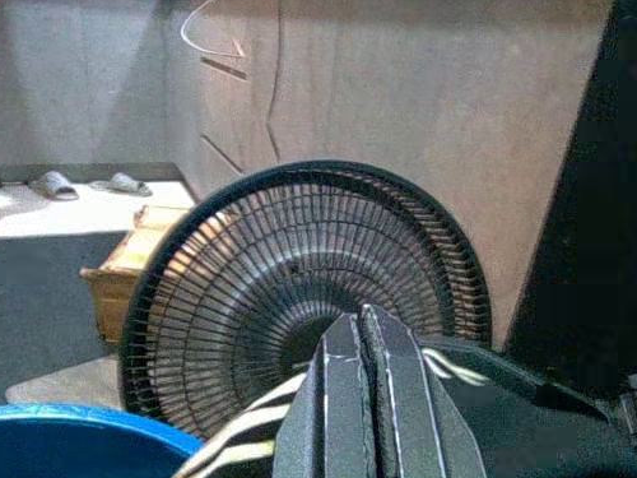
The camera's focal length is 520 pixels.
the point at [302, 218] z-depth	440 millimeters
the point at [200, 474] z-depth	93 millimeters
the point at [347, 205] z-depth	451 millimeters
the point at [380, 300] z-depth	468 millimeters
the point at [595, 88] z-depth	415 millimeters
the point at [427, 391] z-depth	78 millimeters
